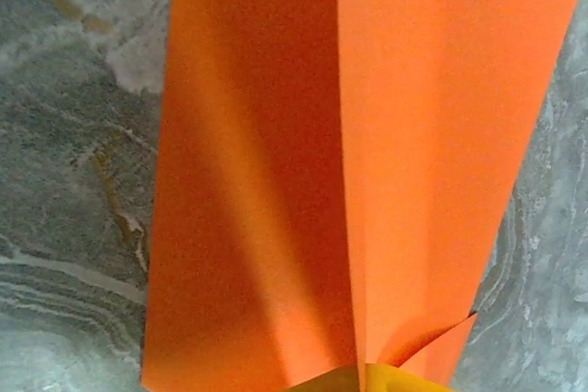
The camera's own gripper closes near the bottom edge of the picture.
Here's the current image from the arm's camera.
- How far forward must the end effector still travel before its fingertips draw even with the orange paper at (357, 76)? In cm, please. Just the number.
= 2.4
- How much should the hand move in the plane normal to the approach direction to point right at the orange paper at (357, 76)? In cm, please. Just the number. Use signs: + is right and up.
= [-0.1, 5.7]
